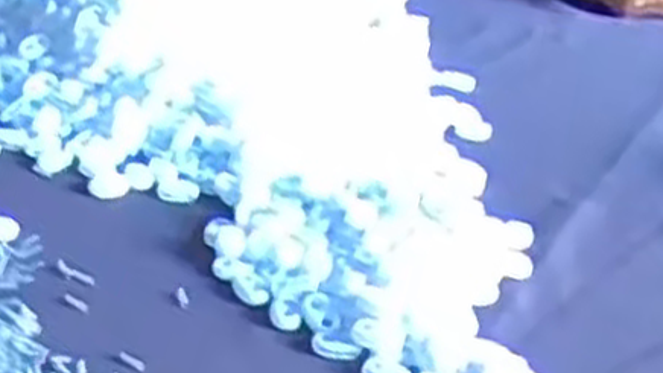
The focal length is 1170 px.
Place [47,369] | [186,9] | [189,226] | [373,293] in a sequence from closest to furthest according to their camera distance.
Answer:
[47,369] < [373,293] < [189,226] < [186,9]

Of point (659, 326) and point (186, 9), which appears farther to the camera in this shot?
point (186, 9)

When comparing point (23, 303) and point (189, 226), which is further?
point (189, 226)

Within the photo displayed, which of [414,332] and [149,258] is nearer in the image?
[414,332]

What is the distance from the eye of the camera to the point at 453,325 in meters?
0.546

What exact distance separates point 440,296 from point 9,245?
215mm

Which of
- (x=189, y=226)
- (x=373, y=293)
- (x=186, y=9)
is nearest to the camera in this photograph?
(x=373, y=293)

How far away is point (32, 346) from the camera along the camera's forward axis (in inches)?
19.89

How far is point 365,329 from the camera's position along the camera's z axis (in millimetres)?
531

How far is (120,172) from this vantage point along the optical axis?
25.86 inches

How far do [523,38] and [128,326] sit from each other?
1.657 feet

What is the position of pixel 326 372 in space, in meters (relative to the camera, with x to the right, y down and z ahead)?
(-0.003, 0.081, 0.518)

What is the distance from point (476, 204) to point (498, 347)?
127mm

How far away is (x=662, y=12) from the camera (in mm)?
987

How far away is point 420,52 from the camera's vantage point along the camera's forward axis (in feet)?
2.810

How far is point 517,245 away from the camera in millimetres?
623

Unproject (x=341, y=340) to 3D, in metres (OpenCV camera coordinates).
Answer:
(0.004, 0.069, 0.531)

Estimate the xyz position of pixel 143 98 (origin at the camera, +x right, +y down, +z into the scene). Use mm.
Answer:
(-114, -53, 700)

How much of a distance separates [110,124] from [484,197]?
0.726 ft

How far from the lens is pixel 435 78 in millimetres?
810

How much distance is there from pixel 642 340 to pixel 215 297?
0.201 m

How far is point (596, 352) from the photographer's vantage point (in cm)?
55.3

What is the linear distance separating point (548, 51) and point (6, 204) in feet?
1.539
